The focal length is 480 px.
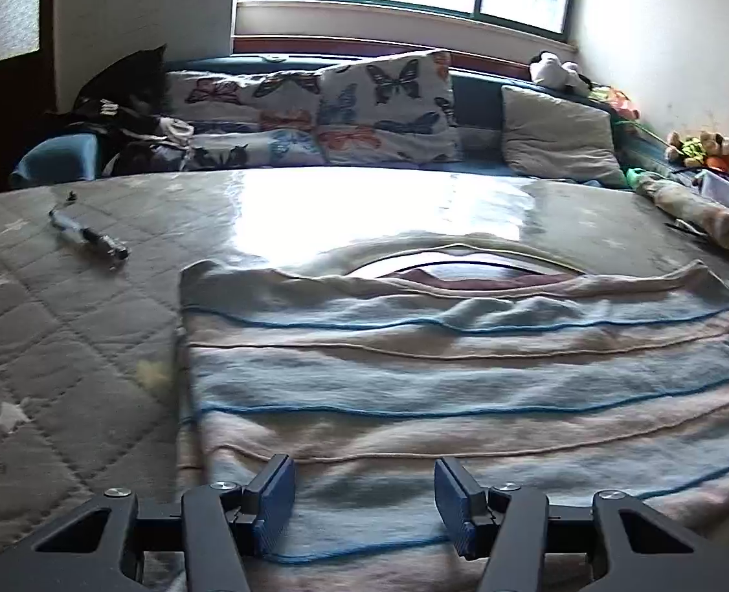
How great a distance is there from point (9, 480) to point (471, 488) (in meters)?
0.188

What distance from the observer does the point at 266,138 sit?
1.635m

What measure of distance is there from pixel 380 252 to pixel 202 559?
30.5cm

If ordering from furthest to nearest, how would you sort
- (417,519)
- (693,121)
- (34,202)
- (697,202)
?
(693,121)
(697,202)
(34,202)
(417,519)

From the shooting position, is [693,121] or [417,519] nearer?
[417,519]

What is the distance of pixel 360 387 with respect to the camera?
0.691 feet

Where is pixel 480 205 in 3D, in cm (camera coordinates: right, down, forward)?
(11.8, -9.5, 48.0)

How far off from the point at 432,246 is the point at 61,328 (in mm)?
279

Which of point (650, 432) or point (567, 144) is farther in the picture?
point (567, 144)

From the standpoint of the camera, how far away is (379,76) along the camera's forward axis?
5.815 ft

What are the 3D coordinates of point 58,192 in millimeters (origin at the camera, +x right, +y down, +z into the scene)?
(-337, -124, 445)

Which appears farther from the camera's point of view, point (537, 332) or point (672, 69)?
point (672, 69)

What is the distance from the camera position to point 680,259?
0.445m

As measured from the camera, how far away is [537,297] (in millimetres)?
300

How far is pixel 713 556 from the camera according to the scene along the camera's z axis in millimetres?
56

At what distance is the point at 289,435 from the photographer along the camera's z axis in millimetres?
177

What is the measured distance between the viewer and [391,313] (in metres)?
0.267

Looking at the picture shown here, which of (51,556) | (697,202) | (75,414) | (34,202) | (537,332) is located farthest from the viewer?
(697,202)

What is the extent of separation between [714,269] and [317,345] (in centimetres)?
47.5

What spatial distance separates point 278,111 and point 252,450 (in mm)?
1748

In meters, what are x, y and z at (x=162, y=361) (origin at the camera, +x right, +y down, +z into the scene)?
(-0.105, 0.032, 0.232)

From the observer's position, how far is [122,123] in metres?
1.307

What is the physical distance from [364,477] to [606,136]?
234.9 cm
